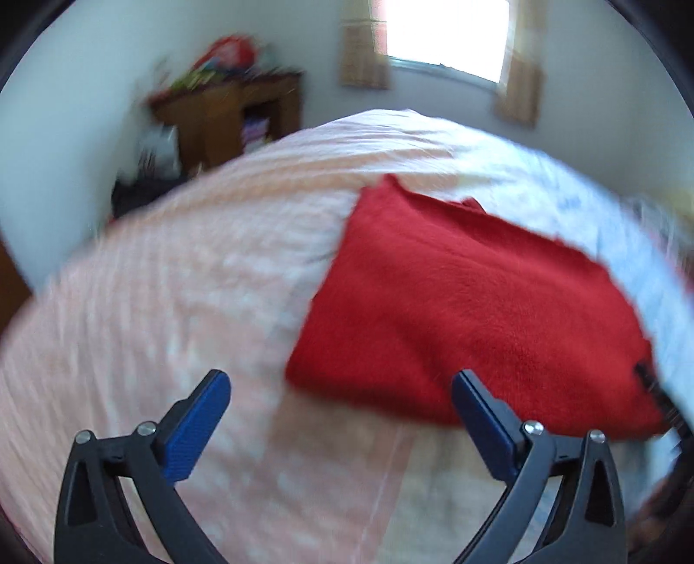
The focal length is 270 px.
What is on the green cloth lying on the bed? The cloth lying on the bed is red, not green, and nothing is clearly resting on top of it.
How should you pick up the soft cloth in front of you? Pinch a fold or an edge of it between your fingers and lift slowly so it doesn't slip or snag.
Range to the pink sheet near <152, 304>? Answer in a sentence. The pink sheet near <152, 304> has a depth from the camera of 17.0 centimetres.
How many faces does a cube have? Six faces
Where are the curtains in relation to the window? They hang on either side of the window.
